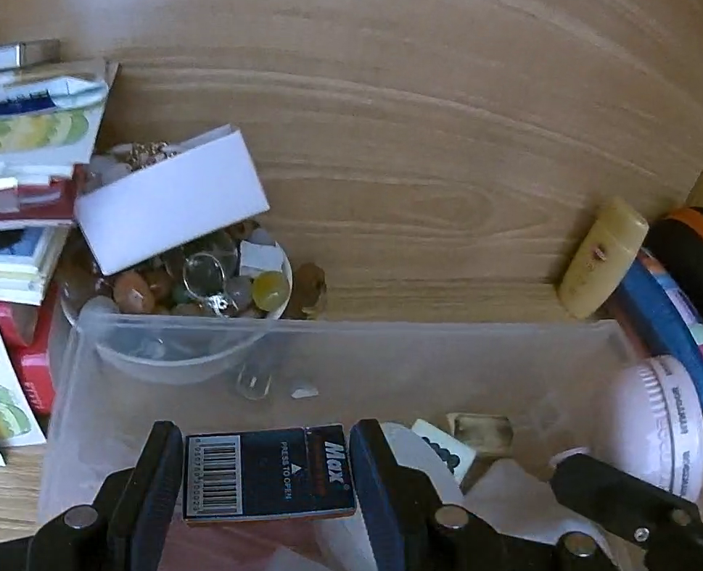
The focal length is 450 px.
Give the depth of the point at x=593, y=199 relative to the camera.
32.6 centimetres or so.
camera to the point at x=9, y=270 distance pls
About 11.1 centimetres from the camera.
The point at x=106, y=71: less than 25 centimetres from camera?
Yep
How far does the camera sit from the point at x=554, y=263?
About 36.4 centimetres.
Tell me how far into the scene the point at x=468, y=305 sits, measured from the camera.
It's about 32.2 centimetres away.
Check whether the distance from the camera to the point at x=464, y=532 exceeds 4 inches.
Nope
